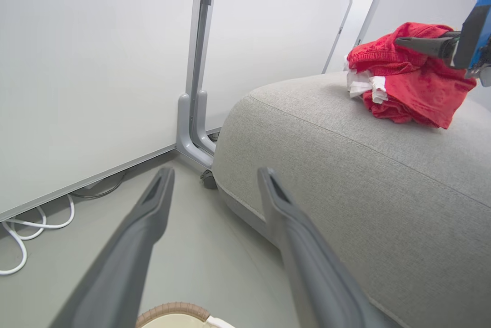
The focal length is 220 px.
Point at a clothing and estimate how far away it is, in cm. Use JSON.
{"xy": [405, 77], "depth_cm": 34.5}
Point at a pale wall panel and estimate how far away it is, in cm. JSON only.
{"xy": [47, 90], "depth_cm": 38.4}
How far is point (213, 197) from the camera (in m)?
0.67
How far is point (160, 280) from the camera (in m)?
0.45
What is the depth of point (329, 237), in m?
0.37
